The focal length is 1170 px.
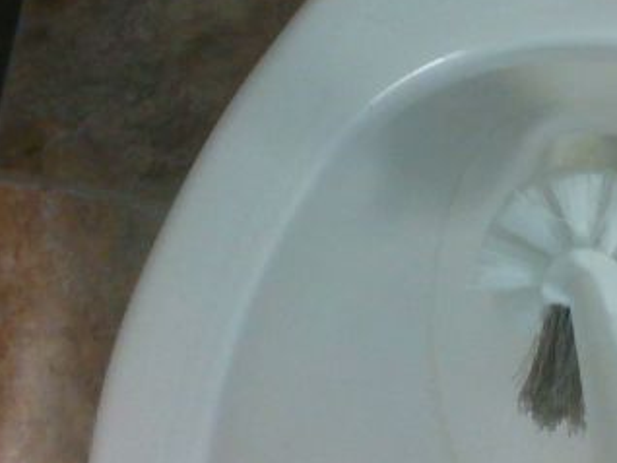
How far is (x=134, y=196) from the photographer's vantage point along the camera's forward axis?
2.532 feet

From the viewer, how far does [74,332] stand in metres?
0.790

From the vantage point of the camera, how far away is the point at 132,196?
0.772 metres

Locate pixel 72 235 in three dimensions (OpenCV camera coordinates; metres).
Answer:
(-0.151, 0.002, 0.781)

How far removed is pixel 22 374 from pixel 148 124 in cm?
18.3

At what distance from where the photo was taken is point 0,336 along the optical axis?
2.616 feet

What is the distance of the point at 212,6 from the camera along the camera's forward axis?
0.748 meters

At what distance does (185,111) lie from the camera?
76.0cm

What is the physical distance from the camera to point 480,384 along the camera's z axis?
530 millimetres

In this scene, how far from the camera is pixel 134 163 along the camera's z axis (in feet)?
2.523

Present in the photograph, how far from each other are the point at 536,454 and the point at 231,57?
339 mm

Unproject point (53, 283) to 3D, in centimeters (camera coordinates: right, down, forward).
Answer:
(-16.3, 3.3, 78.7)

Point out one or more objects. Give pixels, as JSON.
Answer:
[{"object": "bowl", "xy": [251, 274]}]
